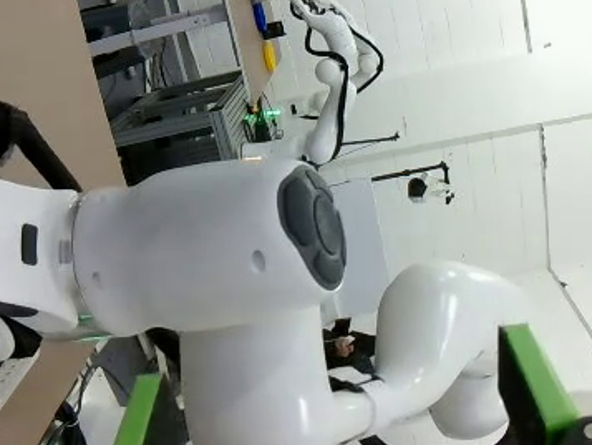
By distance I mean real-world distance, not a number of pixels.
| point-to-point distance the point at column 536, row 223–the point at column 131, row 303 | 425 centimeters. |
| distance from camera to the point at column 131, row 303 | 31 centimeters. |
| distance from camera to the point at column 103, row 377 | 102 centimeters. |
| depth separation the point at column 498, row 14 to the point at column 536, row 223 | 64 centimeters. |
| d(the point at column 189, row 208, the point at column 498, row 14) | 371 centimeters. |
| farther from camera (the point at column 582, row 83 vs the point at column 189, row 208) | The point at column 582, row 83. |
| the point at column 587, row 52 camera depth | 354 centimeters. |
| d(the point at column 103, row 377, the point at column 587, row 52) | 366 centimeters. |
